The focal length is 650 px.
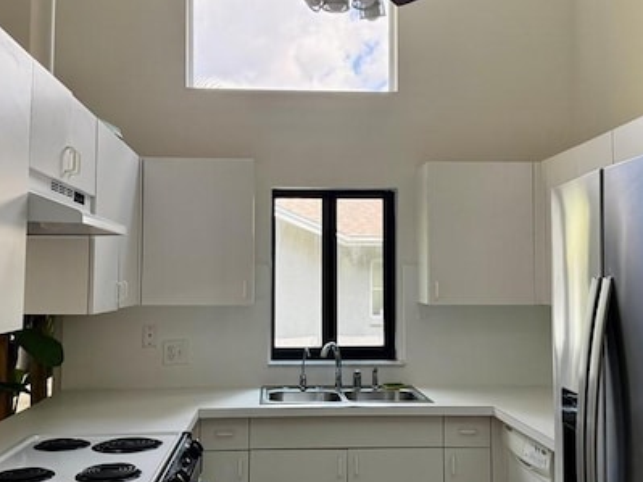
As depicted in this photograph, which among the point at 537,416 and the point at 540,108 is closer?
the point at 537,416

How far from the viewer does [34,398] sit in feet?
11.0

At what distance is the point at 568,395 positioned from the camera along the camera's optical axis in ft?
6.56

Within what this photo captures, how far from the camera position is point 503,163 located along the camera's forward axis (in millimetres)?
3416

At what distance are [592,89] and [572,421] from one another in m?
2.25

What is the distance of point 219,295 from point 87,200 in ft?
3.31

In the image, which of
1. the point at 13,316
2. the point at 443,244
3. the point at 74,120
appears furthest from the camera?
the point at 443,244

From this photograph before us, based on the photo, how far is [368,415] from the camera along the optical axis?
2.98 m

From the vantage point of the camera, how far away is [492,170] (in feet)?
11.2

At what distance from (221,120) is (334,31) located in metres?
0.84

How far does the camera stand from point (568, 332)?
1988 mm

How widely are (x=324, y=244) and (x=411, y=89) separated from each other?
3.35 ft

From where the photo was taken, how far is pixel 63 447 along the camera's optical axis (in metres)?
2.26

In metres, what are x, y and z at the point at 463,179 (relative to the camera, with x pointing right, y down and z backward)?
(0.74, -0.32, -3.40)

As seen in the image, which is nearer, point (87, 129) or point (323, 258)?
point (87, 129)

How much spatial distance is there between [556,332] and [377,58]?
2.24 meters

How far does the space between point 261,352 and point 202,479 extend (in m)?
0.86

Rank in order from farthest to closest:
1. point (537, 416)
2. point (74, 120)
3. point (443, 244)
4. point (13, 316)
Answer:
1. point (443, 244)
2. point (537, 416)
3. point (74, 120)
4. point (13, 316)

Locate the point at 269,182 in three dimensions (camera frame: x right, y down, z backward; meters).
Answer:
(-0.29, -0.33, -3.68)

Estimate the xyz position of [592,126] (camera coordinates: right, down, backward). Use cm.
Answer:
(149, -63, -360)

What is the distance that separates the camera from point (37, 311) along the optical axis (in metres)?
2.51

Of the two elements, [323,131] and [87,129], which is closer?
[87,129]

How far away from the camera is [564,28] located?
12.6ft
